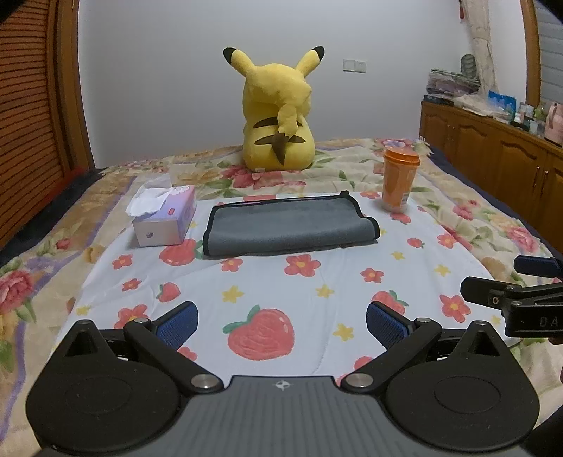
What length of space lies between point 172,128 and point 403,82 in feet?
5.557

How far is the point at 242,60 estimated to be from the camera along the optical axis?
2.381 ft

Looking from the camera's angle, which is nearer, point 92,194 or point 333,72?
point 92,194

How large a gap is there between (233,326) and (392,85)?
1.969 m

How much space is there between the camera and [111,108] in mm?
1359

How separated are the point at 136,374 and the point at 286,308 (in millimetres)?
273

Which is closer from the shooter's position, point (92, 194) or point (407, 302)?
point (407, 302)

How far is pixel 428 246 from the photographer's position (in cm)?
42.8

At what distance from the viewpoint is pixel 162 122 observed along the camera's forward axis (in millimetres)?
1507

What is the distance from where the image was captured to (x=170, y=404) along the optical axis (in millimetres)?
47

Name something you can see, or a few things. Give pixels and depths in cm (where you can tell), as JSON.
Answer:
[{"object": "purple tissue box", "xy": [165, 220], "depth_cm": 41.4}, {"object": "yellow Pikachu plush", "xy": [280, 113], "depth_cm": 68.6}, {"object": "grey towel", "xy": [290, 227], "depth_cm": 45.6}, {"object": "orange lidded cup", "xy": [399, 179], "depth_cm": 49.3}, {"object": "slatted wooden door", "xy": [28, 123]}]

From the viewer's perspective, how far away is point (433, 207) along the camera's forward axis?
59.3cm

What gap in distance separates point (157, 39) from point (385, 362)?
1955 mm

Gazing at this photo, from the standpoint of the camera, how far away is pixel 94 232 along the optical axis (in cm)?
49.6

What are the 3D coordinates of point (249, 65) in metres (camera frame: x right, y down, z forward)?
(-0.119, -0.602, 0.730)

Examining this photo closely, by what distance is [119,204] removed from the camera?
61.3 cm

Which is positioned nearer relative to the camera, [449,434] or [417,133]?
[449,434]

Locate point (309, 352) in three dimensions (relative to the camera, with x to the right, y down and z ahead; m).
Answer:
(0.027, 0.118, 0.267)
